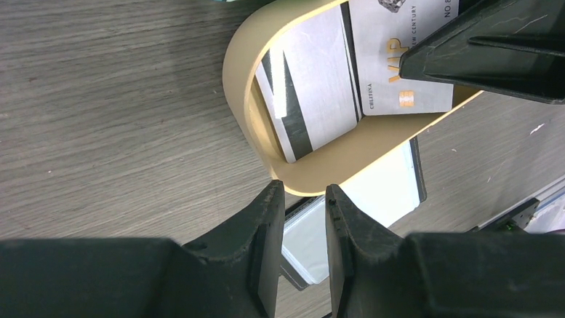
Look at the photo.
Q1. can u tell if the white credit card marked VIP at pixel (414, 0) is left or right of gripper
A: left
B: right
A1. B

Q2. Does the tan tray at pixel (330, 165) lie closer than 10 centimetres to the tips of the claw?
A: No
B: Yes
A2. B

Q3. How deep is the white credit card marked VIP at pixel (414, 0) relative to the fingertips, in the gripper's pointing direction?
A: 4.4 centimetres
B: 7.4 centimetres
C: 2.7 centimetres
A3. B

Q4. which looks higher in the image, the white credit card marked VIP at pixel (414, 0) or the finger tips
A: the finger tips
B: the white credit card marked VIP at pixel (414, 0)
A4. B

